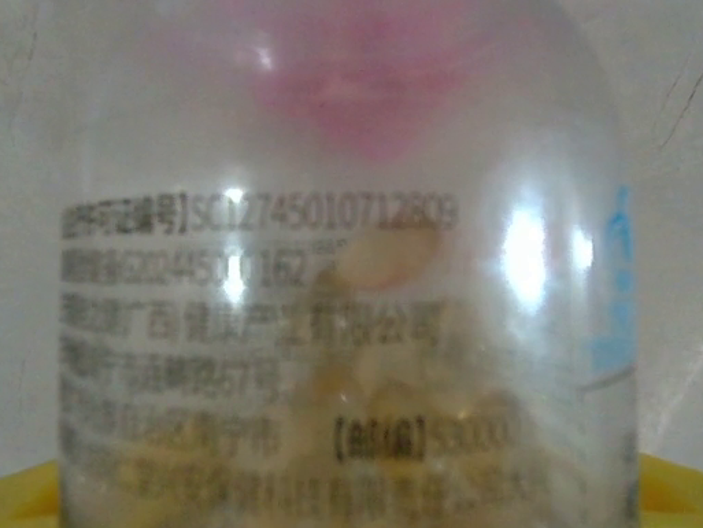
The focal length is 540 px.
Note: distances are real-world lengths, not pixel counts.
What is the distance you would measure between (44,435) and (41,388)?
0.014 m

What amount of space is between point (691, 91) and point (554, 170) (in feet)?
0.115

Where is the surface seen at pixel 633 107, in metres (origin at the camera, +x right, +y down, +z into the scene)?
(0.064, -0.035, 0.120)

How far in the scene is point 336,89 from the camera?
0.423 ft

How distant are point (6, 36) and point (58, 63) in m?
0.018

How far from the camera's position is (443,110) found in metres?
0.125

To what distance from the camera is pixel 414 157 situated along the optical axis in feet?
0.407

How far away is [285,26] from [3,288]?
4.25 inches

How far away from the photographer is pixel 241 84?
13.3 centimetres

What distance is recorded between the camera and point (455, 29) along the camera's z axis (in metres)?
0.126

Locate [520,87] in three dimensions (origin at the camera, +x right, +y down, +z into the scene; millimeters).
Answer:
(39, -41, 123)

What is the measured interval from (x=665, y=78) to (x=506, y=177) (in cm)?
4.2

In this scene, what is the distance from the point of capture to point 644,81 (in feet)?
0.392

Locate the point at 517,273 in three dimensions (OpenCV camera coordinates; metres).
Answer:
(0.037, 0.002, 0.119)

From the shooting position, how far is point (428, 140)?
0.408 feet

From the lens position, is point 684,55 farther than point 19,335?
No

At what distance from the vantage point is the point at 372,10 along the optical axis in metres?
0.127

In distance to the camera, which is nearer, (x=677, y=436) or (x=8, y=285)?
(x=677, y=436)

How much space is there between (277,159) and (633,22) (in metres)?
0.087

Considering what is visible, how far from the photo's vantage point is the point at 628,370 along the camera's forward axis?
4.88 inches
